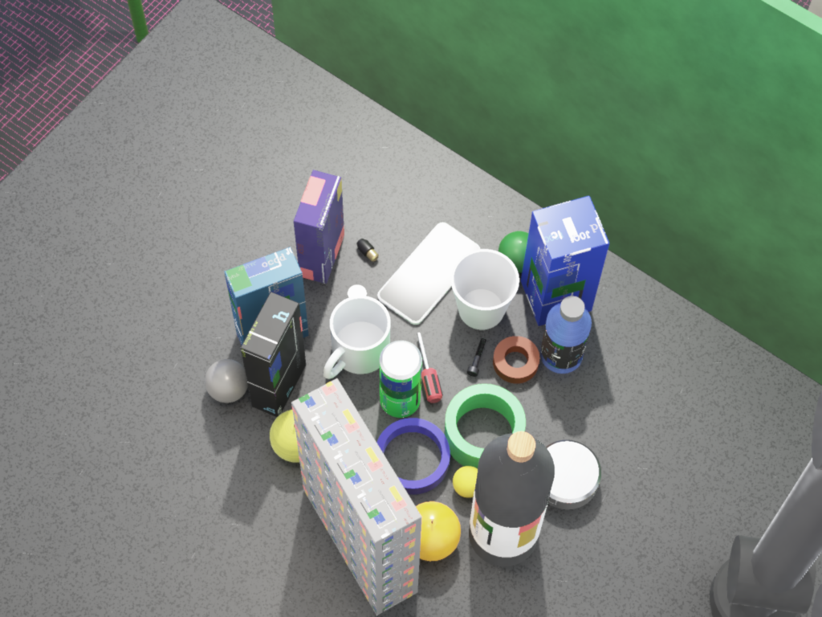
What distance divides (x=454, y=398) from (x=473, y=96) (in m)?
0.619

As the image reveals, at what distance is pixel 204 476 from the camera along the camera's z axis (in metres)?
2.065

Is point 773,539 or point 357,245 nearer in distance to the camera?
point 773,539

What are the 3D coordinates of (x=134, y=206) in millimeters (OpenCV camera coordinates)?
(-385, -141, 2236)

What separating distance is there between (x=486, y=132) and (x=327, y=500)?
0.853 metres

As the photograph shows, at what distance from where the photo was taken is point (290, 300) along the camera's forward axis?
77.45 inches

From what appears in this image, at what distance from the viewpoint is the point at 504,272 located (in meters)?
2.130

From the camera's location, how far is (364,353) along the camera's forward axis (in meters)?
2.073

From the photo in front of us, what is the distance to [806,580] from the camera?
1860mm

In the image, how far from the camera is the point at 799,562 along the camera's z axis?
1767mm

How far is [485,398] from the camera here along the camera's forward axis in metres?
2.082

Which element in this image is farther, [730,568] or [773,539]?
[730,568]

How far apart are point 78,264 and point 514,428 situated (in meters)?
0.642

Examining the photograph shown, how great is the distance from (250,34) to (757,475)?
0.965 metres

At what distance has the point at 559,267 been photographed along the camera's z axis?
201.8 cm

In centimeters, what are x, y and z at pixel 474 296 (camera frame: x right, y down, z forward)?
(8.6, -1.6, 217.7)

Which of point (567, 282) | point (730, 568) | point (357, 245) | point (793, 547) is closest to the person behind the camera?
point (793, 547)
